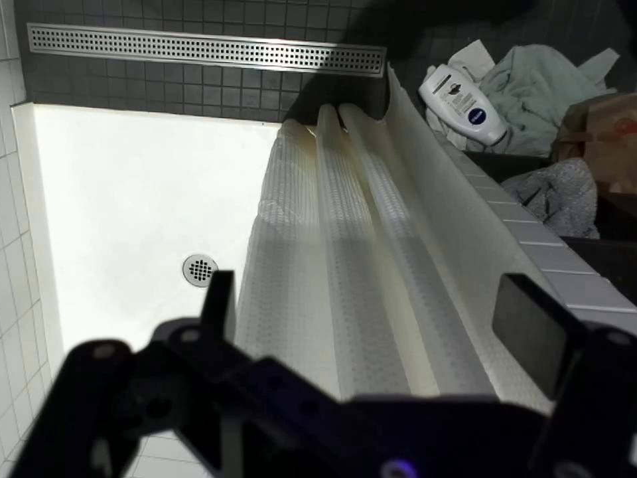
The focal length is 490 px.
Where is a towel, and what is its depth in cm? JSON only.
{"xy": [535, 83], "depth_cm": 117.9}
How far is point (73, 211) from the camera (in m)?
1.463
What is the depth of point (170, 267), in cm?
154.9
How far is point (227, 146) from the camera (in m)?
1.340
